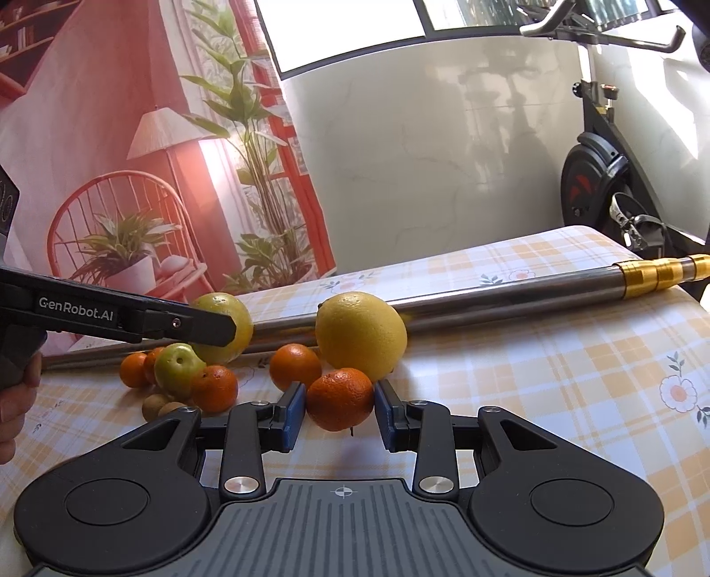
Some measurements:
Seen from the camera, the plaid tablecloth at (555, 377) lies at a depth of 0.167 metres.
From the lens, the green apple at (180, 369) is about 0.247 metres away.
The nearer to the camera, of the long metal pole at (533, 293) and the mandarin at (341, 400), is the mandarin.
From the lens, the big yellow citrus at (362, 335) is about 0.196 metres away.
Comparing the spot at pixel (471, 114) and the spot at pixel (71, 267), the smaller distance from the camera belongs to the spot at pixel (71, 267).
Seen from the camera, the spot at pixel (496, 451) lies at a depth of 0.064 metres.
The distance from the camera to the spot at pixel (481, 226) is 1.249 metres.
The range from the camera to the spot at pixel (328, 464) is 0.170 metres.
